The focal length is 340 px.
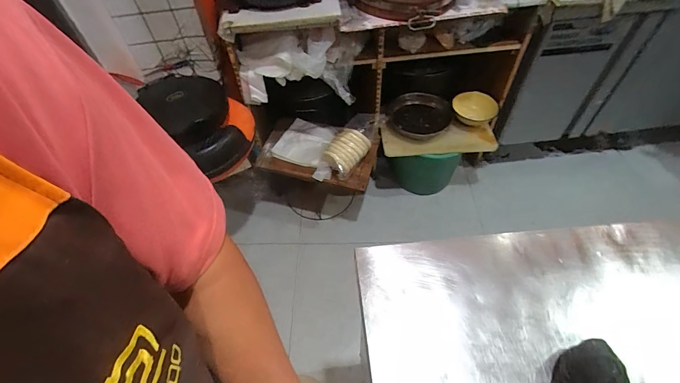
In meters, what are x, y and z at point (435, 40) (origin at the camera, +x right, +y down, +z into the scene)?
(0.278, -0.436, 0.988)

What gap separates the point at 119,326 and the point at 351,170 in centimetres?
112.7

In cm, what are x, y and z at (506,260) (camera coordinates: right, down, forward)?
(26.0, 10.8, 53.4)

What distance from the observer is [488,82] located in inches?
45.94

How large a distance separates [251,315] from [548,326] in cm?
40.5

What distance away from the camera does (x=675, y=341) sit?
1.458ft

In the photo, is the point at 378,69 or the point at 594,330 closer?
the point at 594,330

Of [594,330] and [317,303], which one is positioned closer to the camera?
[594,330]

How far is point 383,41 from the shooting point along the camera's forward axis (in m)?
0.975

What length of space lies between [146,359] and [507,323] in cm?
45.5

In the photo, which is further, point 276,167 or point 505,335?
point 276,167

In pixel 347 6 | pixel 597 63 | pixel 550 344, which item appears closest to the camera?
pixel 550 344

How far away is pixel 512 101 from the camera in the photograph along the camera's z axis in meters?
1.238

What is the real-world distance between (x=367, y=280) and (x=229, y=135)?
2.129 feet

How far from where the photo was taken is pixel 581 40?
2.754 ft

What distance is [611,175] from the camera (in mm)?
1363

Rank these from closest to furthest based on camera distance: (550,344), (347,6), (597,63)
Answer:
(550,344) → (347,6) → (597,63)

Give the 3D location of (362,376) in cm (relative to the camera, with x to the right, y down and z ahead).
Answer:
(7.3, 59.7, 110.2)

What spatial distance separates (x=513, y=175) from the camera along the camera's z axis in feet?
4.998

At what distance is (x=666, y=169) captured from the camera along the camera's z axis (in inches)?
50.12

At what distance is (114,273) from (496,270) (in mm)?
507

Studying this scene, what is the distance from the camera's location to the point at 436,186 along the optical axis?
5.317ft

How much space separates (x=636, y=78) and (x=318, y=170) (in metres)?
1.138
